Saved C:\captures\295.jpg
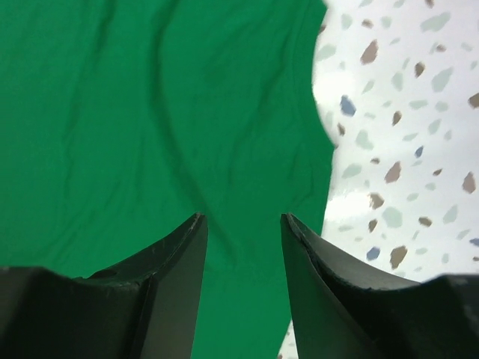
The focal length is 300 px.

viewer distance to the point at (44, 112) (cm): 31.8
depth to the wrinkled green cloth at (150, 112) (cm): 30.6
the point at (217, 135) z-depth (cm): 30.5
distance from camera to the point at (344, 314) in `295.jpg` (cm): 5.7
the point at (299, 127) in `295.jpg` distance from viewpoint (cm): 29.7
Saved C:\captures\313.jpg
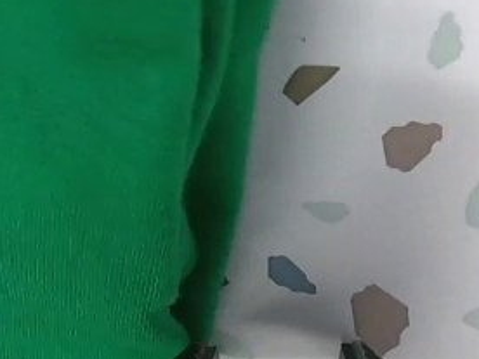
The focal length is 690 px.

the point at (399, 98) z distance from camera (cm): 11.4
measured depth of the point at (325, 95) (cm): 11.7
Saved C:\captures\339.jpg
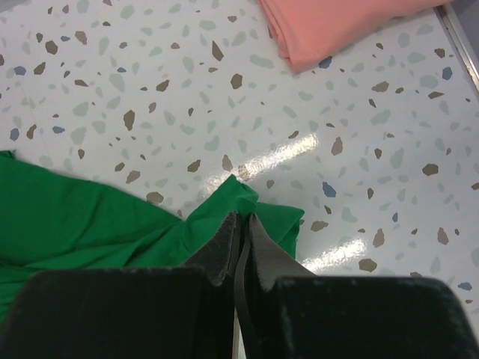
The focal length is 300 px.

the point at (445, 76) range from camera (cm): 35.1
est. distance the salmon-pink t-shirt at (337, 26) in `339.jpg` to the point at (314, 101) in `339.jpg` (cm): 8.4
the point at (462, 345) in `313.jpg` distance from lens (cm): 13.8
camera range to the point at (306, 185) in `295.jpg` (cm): 30.5
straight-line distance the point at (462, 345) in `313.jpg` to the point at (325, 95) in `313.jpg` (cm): 6.2
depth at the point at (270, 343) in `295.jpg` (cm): 33.7
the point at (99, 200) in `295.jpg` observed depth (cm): 32.7
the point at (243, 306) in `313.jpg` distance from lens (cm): 14.5
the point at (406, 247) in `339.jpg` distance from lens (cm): 34.6
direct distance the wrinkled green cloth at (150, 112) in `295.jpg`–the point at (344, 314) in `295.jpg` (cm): 29.4
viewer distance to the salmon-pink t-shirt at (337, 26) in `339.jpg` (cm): 32.8
